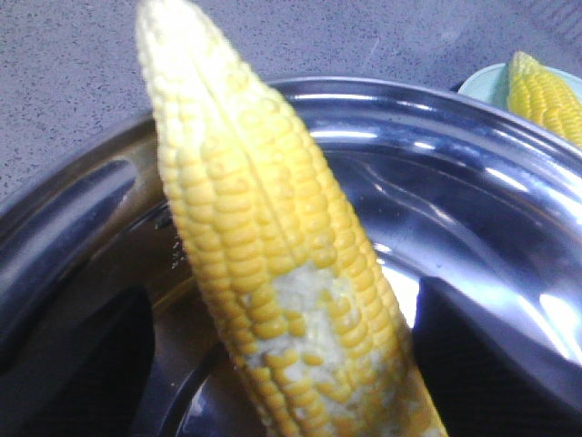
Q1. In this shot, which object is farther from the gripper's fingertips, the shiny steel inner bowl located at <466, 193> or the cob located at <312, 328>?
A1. The shiny steel inner bowl

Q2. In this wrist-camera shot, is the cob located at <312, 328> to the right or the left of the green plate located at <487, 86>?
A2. Left

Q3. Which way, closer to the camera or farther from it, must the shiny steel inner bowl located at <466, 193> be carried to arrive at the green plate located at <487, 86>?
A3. Farther

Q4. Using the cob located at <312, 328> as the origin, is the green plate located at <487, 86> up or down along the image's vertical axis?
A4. Up

